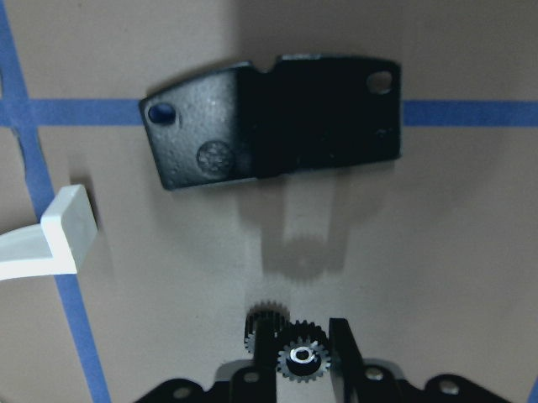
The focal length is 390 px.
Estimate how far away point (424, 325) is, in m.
0.19
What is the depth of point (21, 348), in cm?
19.3
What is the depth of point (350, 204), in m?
0.16
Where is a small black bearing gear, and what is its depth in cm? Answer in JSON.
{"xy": [301, 357], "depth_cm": 15.4}
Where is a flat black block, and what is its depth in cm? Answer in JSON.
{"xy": [269, 117], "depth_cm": 13.3}
